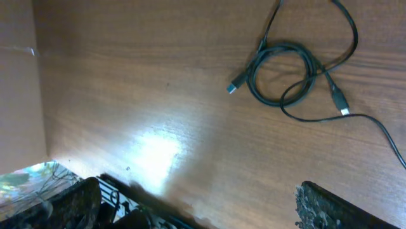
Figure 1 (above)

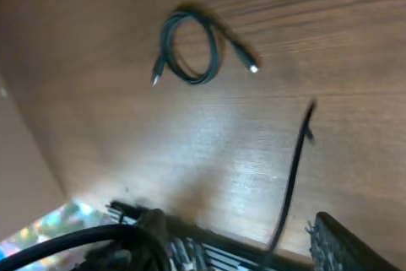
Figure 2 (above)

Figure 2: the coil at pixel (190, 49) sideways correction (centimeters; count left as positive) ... 6.6
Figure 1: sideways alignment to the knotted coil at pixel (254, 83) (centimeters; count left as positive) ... -7.8
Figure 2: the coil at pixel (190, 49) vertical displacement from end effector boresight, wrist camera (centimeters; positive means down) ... -1.5
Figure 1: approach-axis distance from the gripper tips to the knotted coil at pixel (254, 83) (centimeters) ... 23.1
